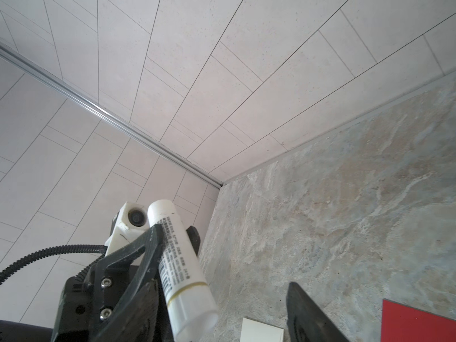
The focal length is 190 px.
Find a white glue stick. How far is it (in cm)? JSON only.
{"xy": [191, 304], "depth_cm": 9.7}
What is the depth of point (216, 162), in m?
0.812
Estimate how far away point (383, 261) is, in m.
0.276
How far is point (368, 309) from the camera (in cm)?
26.5
